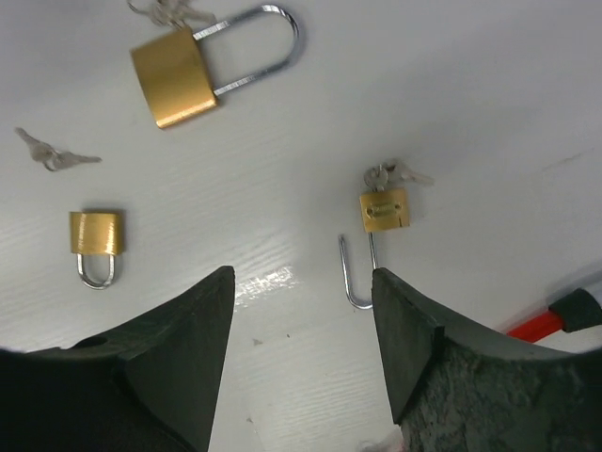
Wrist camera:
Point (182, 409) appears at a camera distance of 88 mm.
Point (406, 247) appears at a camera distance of 253 mm.
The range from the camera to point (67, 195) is 278 mm.
